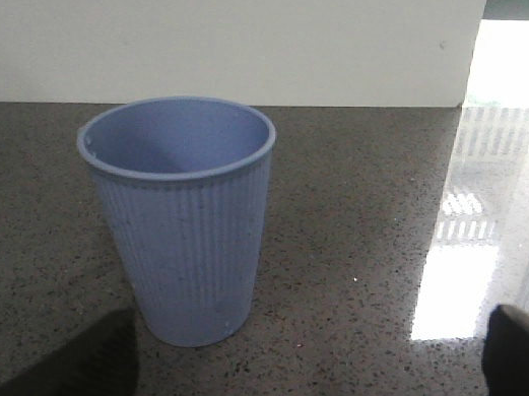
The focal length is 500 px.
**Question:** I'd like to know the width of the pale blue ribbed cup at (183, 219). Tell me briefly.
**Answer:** 7.1 cm, roughly.

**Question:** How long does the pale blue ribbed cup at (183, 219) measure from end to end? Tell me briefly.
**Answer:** Around 12.2 cm, longest side.

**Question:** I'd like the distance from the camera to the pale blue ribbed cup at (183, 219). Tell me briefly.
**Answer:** Somewhere near 20.0 cm.

